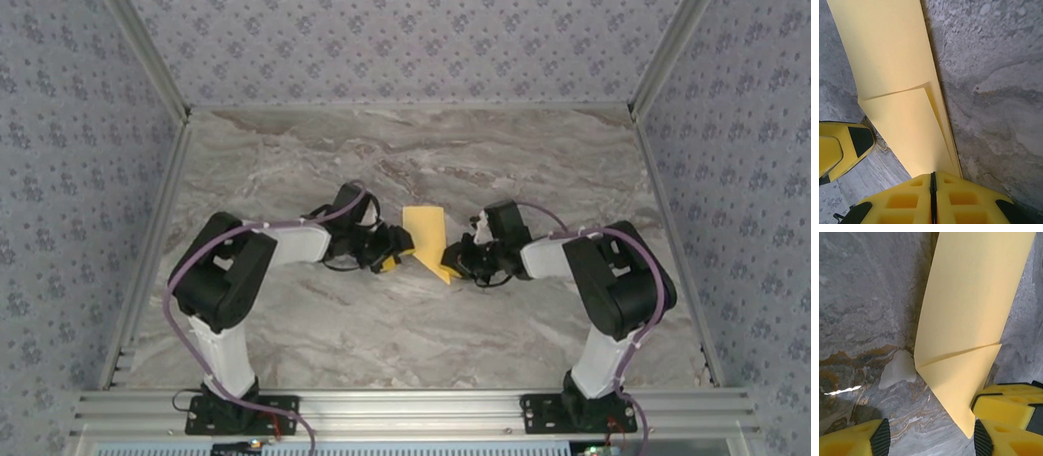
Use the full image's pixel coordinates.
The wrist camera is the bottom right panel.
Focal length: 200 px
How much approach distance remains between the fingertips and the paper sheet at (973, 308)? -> around 43 millimetres
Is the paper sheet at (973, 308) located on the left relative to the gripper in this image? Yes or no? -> no
